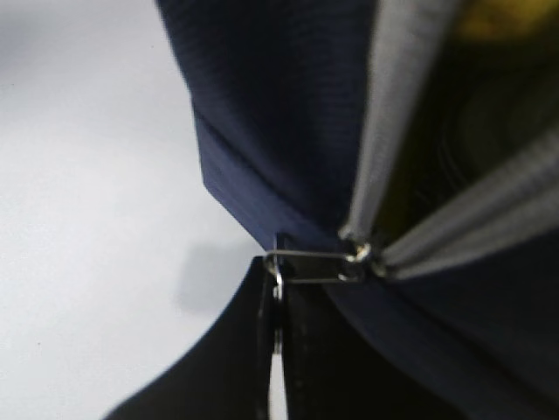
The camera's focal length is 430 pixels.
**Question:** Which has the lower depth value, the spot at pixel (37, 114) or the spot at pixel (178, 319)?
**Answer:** The spot at pixel (178, 319)

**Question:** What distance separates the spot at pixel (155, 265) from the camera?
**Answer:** About 186 millimeters

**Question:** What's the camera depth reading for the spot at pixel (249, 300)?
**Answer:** About 92 millimeters

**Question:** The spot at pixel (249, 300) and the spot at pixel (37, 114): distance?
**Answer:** About 170 millimeters

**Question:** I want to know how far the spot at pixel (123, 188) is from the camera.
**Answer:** About 197 millimeters

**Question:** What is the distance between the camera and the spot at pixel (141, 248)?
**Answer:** About 188 millimeters

